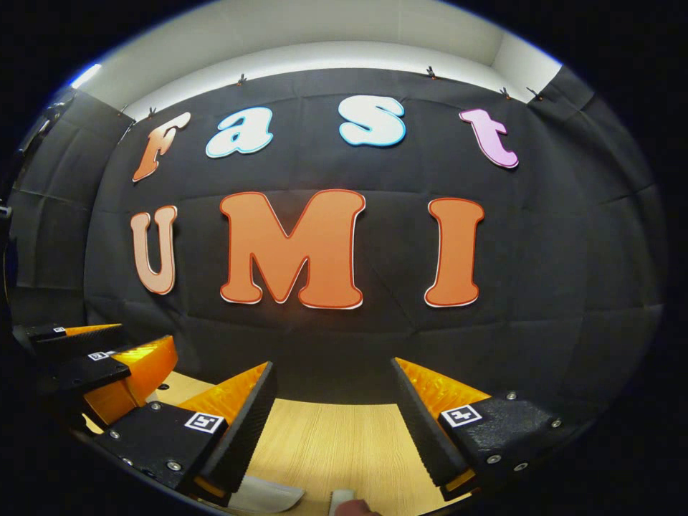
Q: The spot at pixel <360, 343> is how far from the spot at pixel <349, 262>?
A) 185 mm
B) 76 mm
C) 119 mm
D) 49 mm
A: A) 185 mm
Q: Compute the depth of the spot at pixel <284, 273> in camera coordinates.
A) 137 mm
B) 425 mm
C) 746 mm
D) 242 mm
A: B) 425 mm
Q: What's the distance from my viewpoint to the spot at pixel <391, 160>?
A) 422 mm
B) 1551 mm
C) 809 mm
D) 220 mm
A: A) 422 mm
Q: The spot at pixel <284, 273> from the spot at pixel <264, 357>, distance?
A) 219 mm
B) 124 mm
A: A) 219 mm
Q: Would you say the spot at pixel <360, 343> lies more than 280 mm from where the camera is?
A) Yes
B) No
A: A) Yes
